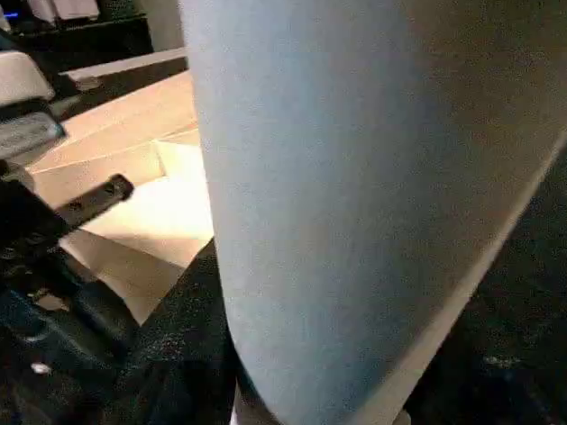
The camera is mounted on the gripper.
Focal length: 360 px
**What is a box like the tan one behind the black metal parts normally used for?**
It is normally used for holding, storing or carrying things.

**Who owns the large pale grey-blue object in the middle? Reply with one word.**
Unknown

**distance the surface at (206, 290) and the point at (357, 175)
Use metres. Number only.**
0.055

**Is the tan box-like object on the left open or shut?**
It looks open, with its pale inside showing.

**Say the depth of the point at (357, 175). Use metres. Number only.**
0.044

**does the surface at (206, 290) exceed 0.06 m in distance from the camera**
Yes.

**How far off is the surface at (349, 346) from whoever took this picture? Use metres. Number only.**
0.061

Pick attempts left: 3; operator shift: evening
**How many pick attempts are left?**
3 pick attempts

